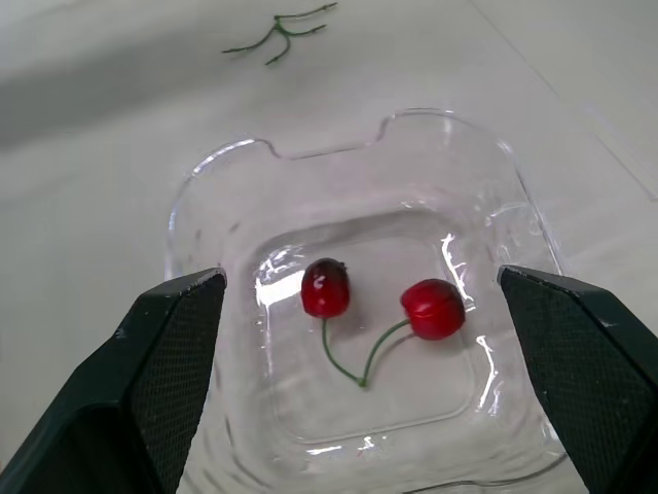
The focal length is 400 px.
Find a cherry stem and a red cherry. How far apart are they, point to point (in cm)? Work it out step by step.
Cherry stem: at (362, 381), depth ≈ 20.6 cm
Red cherry: at (433, 304), depth ≈ 19.3 cm
Difference in the image plane ≈ 5.3 cm
Depth difference = 20.6 − 19.3 = 1.3 cm
Distance = √(difference in the image plane² + depth difference²) = √(5.3² + 1.3²) = 5.5 cm
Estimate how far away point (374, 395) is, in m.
0.20
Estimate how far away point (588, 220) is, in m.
0.23
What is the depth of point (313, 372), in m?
0.21
